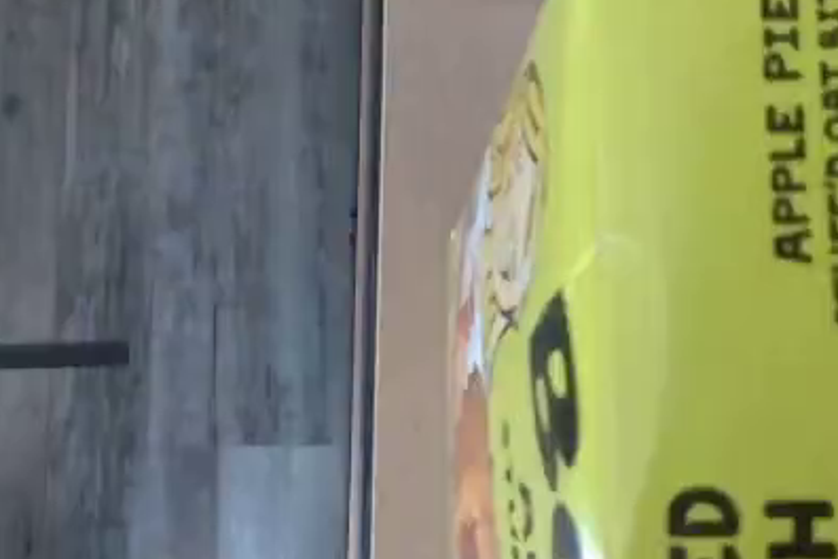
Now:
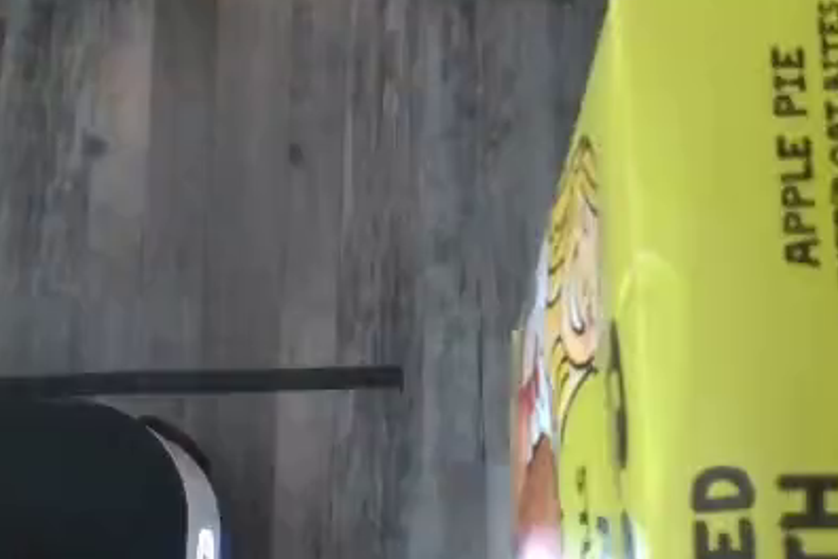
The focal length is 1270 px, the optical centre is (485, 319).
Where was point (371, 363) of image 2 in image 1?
[93, 338]
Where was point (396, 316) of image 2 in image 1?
[122, 287]
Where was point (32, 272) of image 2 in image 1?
out of view
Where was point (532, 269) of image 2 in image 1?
[273, 238]
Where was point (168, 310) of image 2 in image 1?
out of view
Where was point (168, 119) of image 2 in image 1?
out of view
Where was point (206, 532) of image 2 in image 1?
out of view
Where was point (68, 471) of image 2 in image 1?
out of view
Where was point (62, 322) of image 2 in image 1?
out of view
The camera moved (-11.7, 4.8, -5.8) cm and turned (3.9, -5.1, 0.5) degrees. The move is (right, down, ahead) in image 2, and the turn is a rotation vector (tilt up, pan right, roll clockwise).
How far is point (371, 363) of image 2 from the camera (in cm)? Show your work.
In image 1: (93, 338)
Lens distortion: small
With the camera's turn undone = (93, 338) rotated by (-3.9, 5.1, -0.5) degrees = (213, 426)
Shift in x = 213 - 371 = -158 px
Pixels from centre = 213 - 485 = -272 px
Depth = (focal length * move right - pixels from centre * move ahead) / shift = (1270 * (-11.7) - (-272) * (-5.8)) / (-158) = (-14859 - 1577.6) / (-158) = -16436.6 / (-158) = 104.0 cm
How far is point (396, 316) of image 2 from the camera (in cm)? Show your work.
In image 1: (122, 287)
Lens distortion: small
With the camera's turn undone = (122, 287) rotated by (-3.9, 5.1, -0.5) degrees = (242, 376)
Shift in x = 242 - 396 = -154 px
Pixels from centre = 242 - 485 = -243 px
Depth = (focal length * move right - pixels from centre * move ahead) / shift = (1270 * (-11.7) - (-243) * (-5.8)) / (-154) = (-14859 - 1409.4) / (-154) = -16268.4 / (-154) = 105.6 cm
